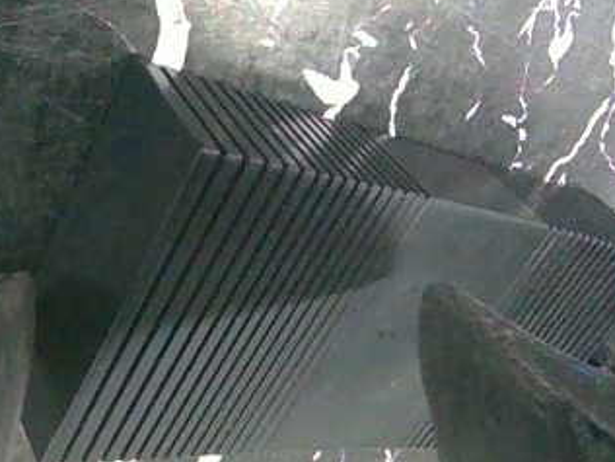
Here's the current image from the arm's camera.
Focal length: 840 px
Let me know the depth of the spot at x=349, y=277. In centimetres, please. Around 15 centimetres.
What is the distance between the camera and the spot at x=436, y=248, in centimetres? Looks like 16 centimetres.
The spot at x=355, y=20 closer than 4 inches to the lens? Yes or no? no
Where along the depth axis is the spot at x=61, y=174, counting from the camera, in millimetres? Approximately 140 millimetres.
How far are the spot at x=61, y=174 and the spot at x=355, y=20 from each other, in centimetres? Around 6 centimetres.
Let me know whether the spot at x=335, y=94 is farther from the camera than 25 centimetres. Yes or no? no
